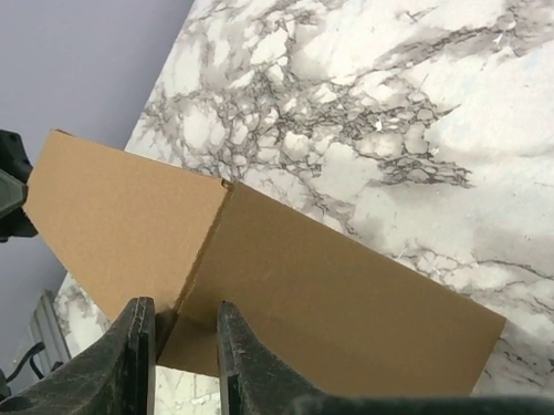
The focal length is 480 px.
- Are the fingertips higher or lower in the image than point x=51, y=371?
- In the image, the fingertips appear higher than point x=51, y=371.
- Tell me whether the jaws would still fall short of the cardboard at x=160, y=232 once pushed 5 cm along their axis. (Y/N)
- N
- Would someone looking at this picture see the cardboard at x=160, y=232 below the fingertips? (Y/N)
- N.
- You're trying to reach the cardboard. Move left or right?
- I'm going with left.
